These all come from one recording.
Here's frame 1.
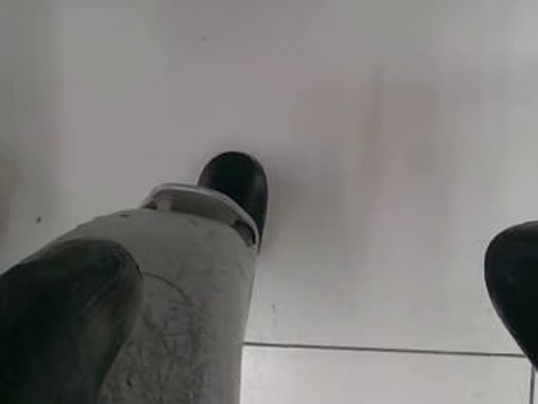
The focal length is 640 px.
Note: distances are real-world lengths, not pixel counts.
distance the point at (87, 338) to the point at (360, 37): 504 millimetres
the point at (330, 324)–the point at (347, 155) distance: 150 millimetres
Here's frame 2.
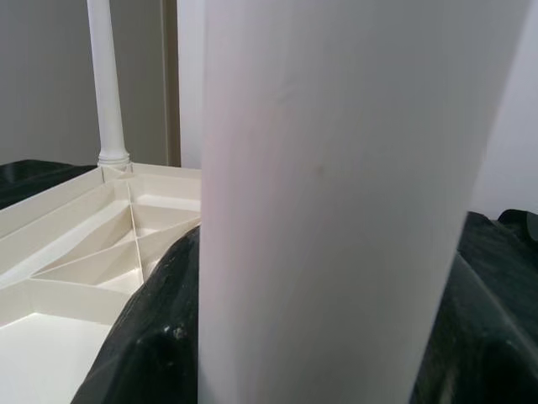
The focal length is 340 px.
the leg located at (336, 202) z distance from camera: 56 millimetres
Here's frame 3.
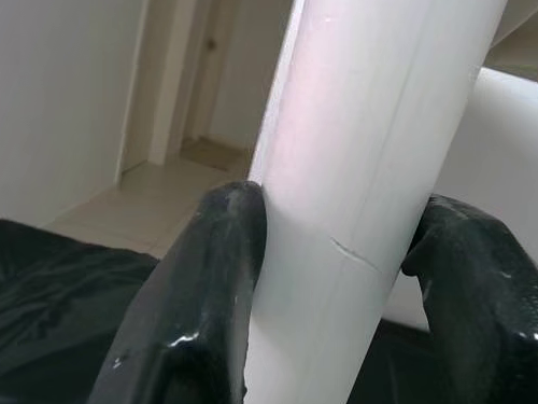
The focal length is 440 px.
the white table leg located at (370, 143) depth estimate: 78 millimetres
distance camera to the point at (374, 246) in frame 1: 559 millimetres
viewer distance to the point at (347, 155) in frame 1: 555 millimetres
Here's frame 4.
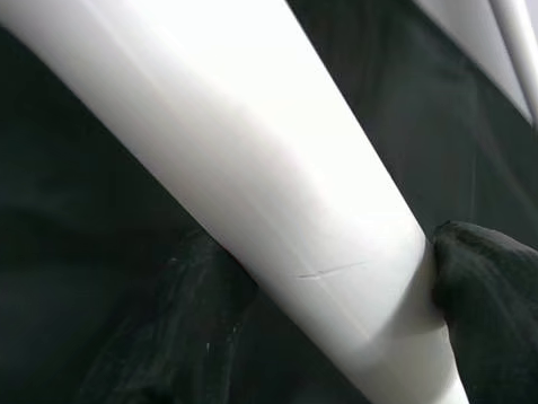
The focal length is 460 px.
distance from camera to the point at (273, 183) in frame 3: 88 millimetres
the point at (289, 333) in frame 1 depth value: 569 millimetres
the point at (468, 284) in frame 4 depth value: 71 millimetres
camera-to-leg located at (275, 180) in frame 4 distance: 71 millimetres
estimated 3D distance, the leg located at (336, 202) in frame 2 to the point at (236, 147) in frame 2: 19 millimetres
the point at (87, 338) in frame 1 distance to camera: 82 millimetres
